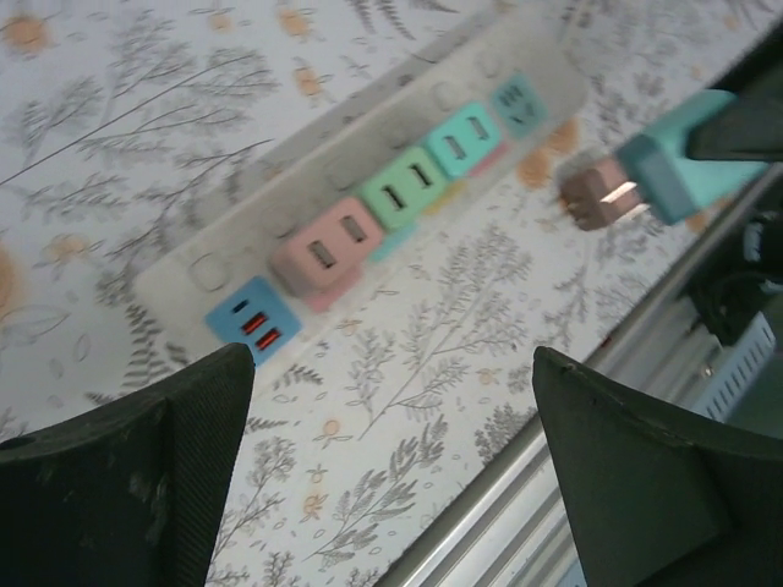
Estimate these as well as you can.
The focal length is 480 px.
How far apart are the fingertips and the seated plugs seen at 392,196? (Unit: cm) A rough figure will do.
Approx. 9cm.
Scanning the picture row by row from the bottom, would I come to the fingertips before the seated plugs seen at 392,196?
Yes.
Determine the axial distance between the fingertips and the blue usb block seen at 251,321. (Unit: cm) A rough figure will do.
Approx. 5cm.
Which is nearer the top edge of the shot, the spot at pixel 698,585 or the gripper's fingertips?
The gripper's fingertips.
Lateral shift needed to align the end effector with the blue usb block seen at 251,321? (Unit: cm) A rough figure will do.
7cm to the left.
